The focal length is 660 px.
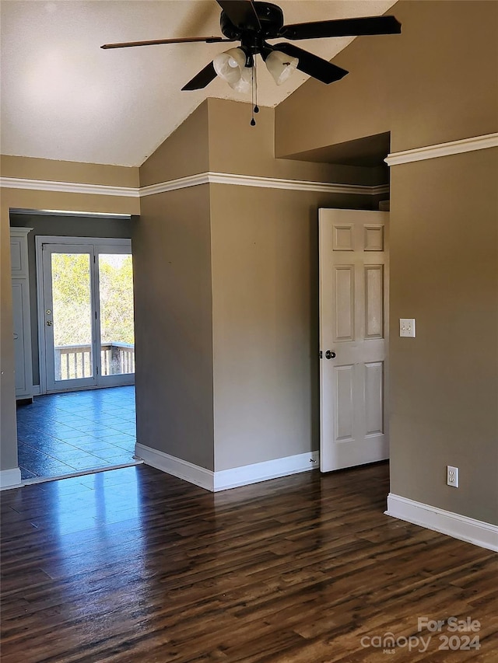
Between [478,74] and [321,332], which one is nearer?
[478,74]

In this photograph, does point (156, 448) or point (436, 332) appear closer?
point (436, 332)

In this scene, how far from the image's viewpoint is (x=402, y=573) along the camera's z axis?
335 centimetres

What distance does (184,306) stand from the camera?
4.90 meters

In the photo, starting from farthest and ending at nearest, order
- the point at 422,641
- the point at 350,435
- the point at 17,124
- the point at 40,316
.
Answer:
the point at 40,316 → the point at 350,435 → the point at 17,124 → the point at 422,641

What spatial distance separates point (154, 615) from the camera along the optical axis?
298cm

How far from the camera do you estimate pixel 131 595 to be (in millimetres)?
3162

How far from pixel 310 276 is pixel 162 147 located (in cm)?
151

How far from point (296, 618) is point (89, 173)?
11.7 ft

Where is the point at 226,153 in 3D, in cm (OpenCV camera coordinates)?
(-16, -126, 465)

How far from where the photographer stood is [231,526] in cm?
406

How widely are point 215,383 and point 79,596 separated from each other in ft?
6.09

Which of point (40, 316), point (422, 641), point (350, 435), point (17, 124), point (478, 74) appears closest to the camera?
point (422, 641)

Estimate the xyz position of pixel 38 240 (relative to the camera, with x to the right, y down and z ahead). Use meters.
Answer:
(-2.77, -1.20, 8.66)

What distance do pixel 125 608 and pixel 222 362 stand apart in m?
2.01

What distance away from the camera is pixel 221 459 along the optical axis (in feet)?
15.6

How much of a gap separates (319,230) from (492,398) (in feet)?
6.36

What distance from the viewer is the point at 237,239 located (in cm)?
473

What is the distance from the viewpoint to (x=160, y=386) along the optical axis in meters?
5.21

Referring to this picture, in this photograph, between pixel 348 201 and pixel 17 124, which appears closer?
pixel 17 124

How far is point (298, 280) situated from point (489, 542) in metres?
2.36

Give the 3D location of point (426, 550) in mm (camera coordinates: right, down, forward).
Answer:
(973, 1206, 3611)

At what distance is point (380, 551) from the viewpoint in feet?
11.9
